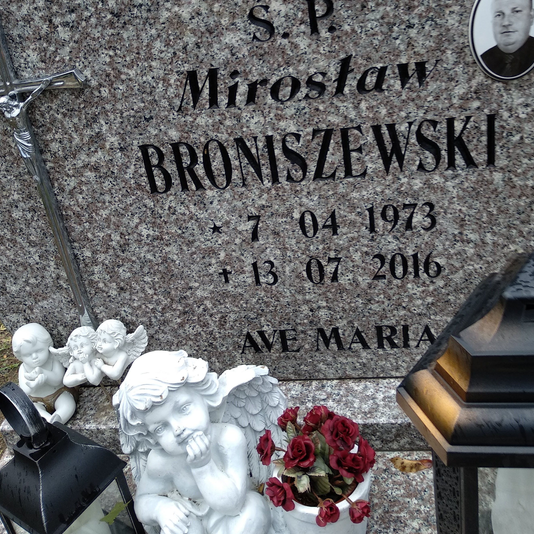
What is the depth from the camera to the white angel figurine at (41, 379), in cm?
88.2
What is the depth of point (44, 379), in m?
0.84
